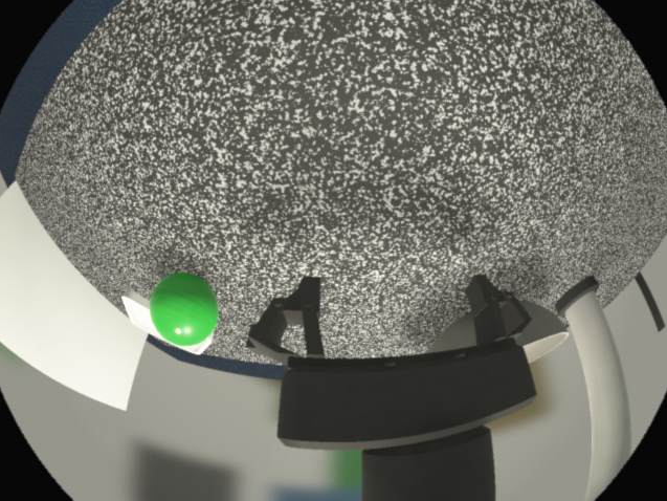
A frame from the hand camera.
The distance from the camera to the ball at (183, 309) is 14.0 centimetres.
Looking at the point at (540, 351) and the point at (426, 254), the one further back is the point at (540, 351).
Along the camera's viewing axis, the point at (253, 292) is 19.7 centimetres out.
